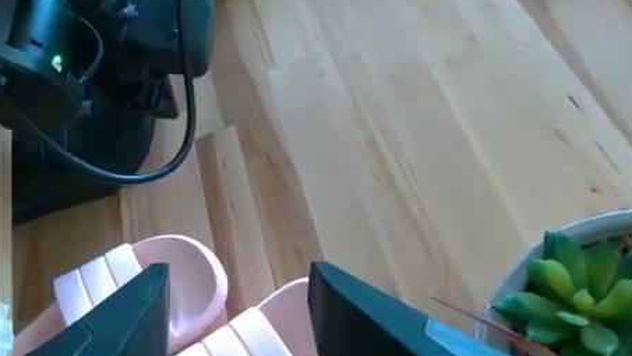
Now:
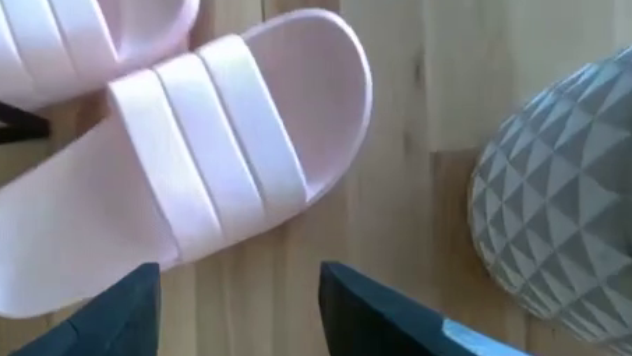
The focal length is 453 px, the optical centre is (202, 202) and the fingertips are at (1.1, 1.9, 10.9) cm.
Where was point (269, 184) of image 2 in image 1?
out of view
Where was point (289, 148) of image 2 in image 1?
out of view
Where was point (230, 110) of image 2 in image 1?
out of view
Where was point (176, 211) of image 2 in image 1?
out of view
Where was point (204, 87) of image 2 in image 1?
[239, 352]
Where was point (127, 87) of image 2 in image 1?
out of view
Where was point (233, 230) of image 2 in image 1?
out of view
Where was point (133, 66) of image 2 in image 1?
[186, 341]
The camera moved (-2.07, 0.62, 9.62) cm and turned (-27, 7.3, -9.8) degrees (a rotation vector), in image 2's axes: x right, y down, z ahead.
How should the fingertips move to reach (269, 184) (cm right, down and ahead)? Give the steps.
Same point in image 1: out of view, so can't triangulate
Estimated depth ~ 21.3 cm
Right of the camera = (x - centre x) * depth / focal length = (269 - 202) * 21.3 / 453 = 3.2 cm
Down from the camera = (y - centre y) * depth / focal length = (184 - 202) * 21.3 / 453 = -0.8 cm
From the fingertips = (right, down, depth) - fingertips = (3.2, -0.8, 21.3) - (1.1, 1.9, 10.9) = (2.1, -2.7, 10.4) cm
If I closed now, would that point be between the fingertips? no
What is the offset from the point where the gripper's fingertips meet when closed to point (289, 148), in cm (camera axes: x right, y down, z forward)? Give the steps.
Same point in image 1: out of view, so can't triangulate
Estimated depth ~ 21.2 cm
Right of the camera = (x - centre x) * depth / focal length = (289 - 202) * 21.2 / 453 = 4.1 cm
Down from the camera = (y - centre y) * depth / focal length = (148 - 202) * 21.2 / 453 = -2.5 cm
From the fingertips = (right, down, depth) - fingertips = (4.1, -2.5, 21.2) - (1.1, 1.9, 10.9) = (3.0, -4.4, 10.3) cm
If I closed now, would that point be between the fingertips? no
